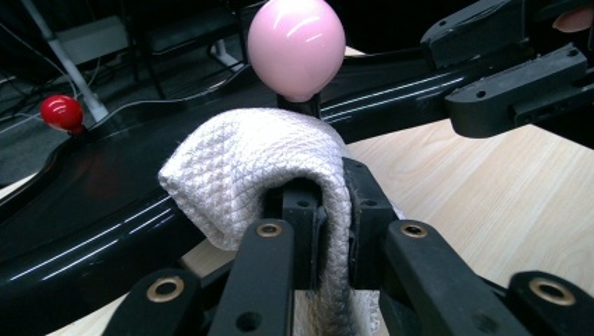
Input: Next: the pink ball @ 296,45 or the spot at 63,80, which is closer to the camera? Return JSON.
Output: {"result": "pink ball @ 296,45"}
Input: The spot at 180,76 is how far from the camera? Give it in centimetres. Return JSON.
Output: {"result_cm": 172.2}
Input: From where this photo was taken, how far away is the spot at 426,133? Give it in centimetres. Return JSON.
Output: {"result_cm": 43.6}
Input: The white cloth @ 259,174 — depth? Give it in centimetres. Return JSON.
Output: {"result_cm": 8.7}
Input: Give me the range from the camera to the spot at 367,191. Give it in centimetres. Return JSON.
Output: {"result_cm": 8.5}
Input: How far away does the spot at 401,290 sit from the point where this was shot? Give it in centimetres. Return JSON.
Output: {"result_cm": 6.8}
Input: From the camera, how far is the spot at 395,294? Give it in centimetres. Return JSON.
Output: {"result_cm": 7.0}
